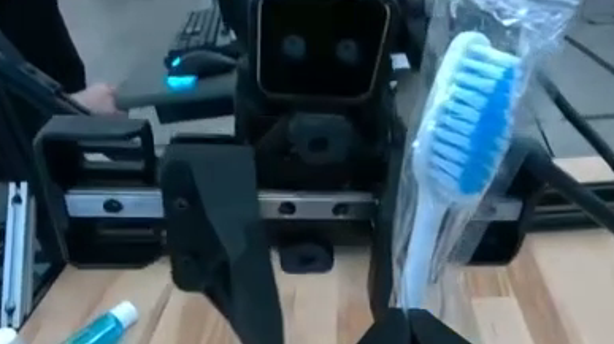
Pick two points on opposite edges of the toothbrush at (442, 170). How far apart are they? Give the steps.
True size ≈ 1.7 cm
Opposite edges: (412, 161), (488, 185)
Apparent size = √((488 − 412)² + (185 − 161)²) = 80 px
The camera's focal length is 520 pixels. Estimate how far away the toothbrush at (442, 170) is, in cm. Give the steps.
Distance = focal length × true size ÷ apparent size = 520 × 1.7 ÷ 80 = 11.1 cm
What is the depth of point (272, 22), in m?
0.169
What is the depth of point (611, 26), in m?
4.301
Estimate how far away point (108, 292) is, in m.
0.550
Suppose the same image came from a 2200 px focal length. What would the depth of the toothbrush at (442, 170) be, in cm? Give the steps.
Distance = focal length × true size ÷ apparent size = 2200 × 1.7 ÷ 80 = 46.8 cm
